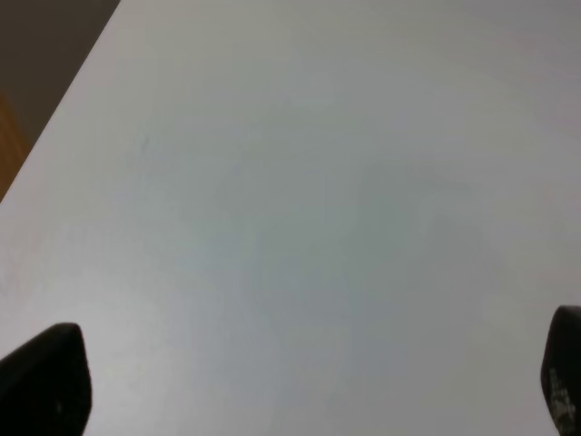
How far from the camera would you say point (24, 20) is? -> It's roughly 110.8cm from the lens.
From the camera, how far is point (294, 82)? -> The depth is 49.9cm.
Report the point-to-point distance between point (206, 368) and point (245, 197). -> About 13.5cm.
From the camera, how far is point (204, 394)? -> Roughly 34.9cm.
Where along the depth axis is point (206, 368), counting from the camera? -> Point (206, 368) sits about 35.8cm away.
